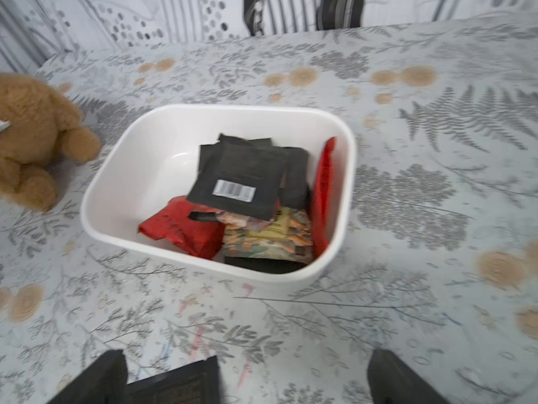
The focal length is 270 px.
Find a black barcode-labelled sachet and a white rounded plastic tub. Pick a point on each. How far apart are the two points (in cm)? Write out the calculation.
Black barcode-labelled sachet: pixel (233, 191), depth ≈ 24.1 cm
White rounded plastic tub: pixel (148, 172), depth ≈ 33.2 cm
Gap across the image ≈ 11.3 cm
Depth gap = 33.2 - 24.1 = 9.1 cm
Straight-line distance = √(gap across the image² + depth gap²) = √(11.3² + 9.1²) = 14.5 cm
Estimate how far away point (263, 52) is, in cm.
44.5
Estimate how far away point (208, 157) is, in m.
0.274
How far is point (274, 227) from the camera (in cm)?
24.1
